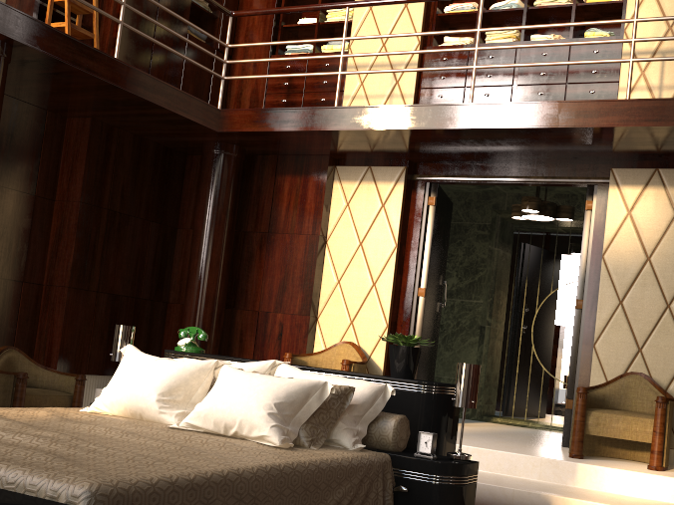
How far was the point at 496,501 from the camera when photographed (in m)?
4.55

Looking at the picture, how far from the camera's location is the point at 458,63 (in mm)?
6472

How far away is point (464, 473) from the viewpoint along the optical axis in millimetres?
3435

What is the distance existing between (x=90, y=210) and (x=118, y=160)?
1.52 feet

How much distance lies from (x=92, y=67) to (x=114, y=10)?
1241 millimetres

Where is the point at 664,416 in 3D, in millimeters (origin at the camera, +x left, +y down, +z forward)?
(-1857, 932, 4859)

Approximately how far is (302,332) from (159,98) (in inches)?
76.9

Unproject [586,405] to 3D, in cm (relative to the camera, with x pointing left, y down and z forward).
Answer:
(-150, 92, 519)

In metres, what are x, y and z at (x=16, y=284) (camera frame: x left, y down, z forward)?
(2.20, 0.23, 6.27)

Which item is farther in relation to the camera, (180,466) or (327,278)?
(327,278)

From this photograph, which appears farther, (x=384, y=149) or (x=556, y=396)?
(x=556, y=396)

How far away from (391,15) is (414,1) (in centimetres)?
91

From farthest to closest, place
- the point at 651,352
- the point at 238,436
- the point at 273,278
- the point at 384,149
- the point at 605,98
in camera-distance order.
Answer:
the point at 273,278 → the point at 384,149 → the point at 605,98 → the point at 651,352 → the point at 238,436

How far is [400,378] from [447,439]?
0.34m

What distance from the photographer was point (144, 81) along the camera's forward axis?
5.78 meters

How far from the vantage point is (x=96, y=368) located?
660 cm

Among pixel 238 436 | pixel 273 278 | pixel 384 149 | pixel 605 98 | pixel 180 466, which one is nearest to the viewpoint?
pixel 180 466

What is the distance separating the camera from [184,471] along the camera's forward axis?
243 cm

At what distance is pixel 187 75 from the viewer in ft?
23.2

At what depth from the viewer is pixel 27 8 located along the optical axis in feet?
19.8

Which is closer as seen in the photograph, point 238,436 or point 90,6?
point 238,436

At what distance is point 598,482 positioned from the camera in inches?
187

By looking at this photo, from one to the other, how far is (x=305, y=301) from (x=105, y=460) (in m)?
4.18
